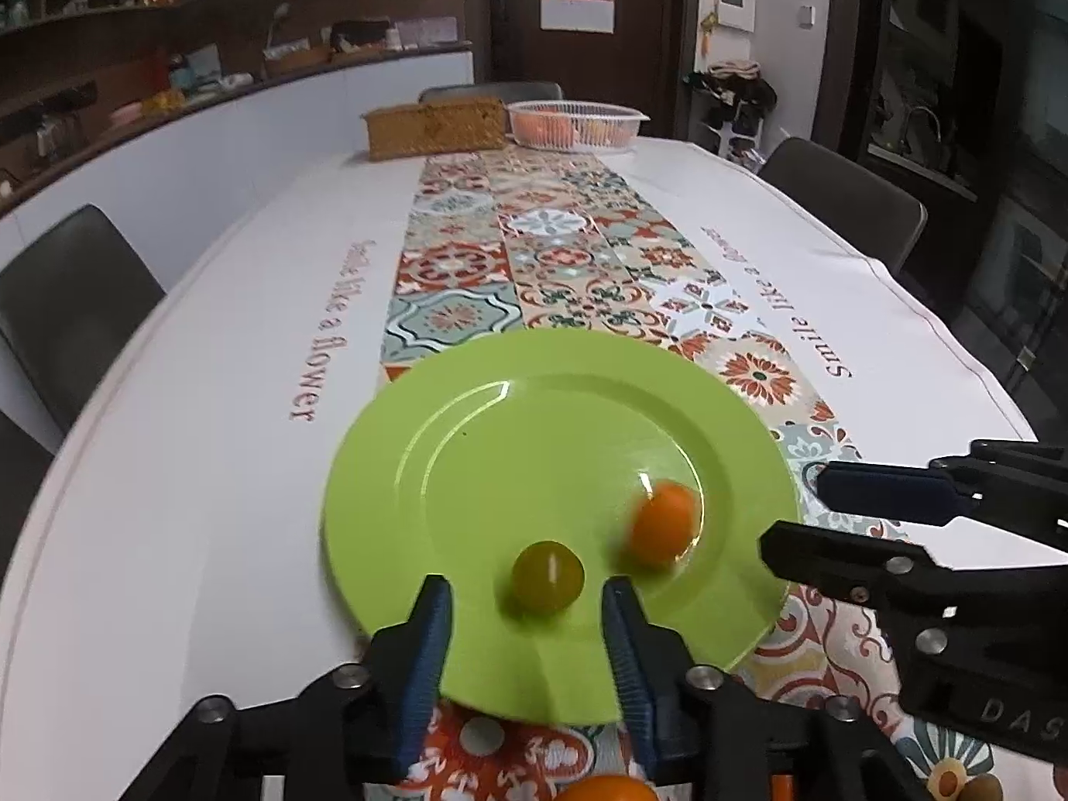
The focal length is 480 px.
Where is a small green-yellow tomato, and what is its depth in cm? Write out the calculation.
Pixel: (548, 577)
Edges: (538, 616), (556, 542)
Size in pixels = sqrt((556 - 538)^2 + (616 - 542)^2) = 76 px
Physical size ≈ 2.9 cm
Distance from the camera = focal length * physical size / size in pixels = 480 * 2.9 / 76 = 18.3 cm
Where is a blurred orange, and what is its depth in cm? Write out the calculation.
Pixel: (661, 527)
Edges: (644, 568), (685, 485)
Size in pixels = sqrt((685 - 644)^2 + (568 - 485)^2) = 93 px
Physical size ≈ 3.9 cm
Distance from the camera = focal length * physical size / size in pixels = 480 * 3.9 / 93 = 20.1 cm
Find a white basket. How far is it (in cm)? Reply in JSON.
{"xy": [575, 124], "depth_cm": 66.1}
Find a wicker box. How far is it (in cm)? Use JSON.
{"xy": [434, 125], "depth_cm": 67.8}
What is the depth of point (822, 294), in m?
0.38
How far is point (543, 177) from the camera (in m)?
0.59
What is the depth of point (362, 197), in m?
0.56
